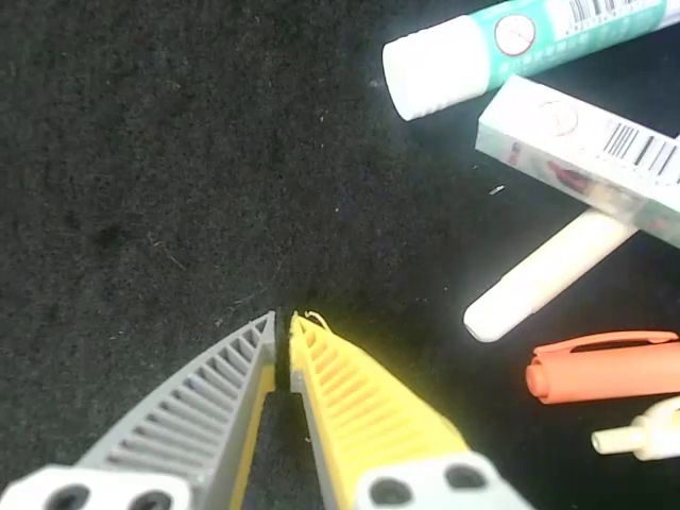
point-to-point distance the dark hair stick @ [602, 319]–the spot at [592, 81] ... No dark hair stick in view
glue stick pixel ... [499, 48]
